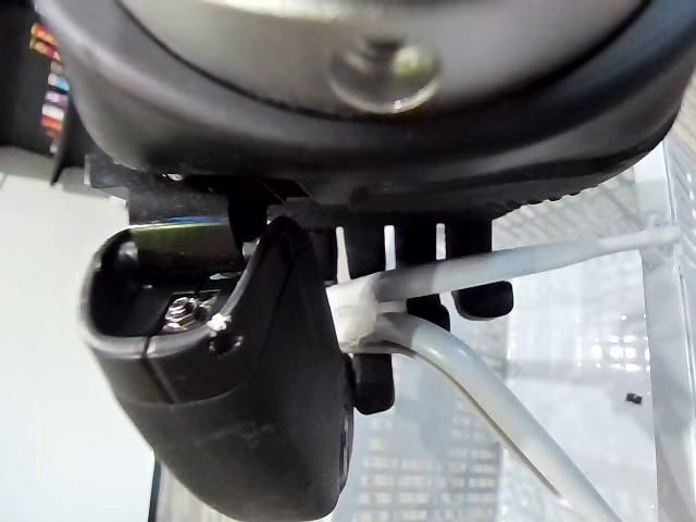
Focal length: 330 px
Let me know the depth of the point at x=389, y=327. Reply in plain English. That's 10.4 centimetres.
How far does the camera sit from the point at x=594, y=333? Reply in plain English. I'd say 33.5 centimetres.
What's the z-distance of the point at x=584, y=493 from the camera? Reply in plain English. The depth is 13.3 centimetres.
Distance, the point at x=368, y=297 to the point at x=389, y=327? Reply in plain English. approx 1.2 centimetres
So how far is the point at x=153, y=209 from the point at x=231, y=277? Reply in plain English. Approximately 1.7 centimetres.
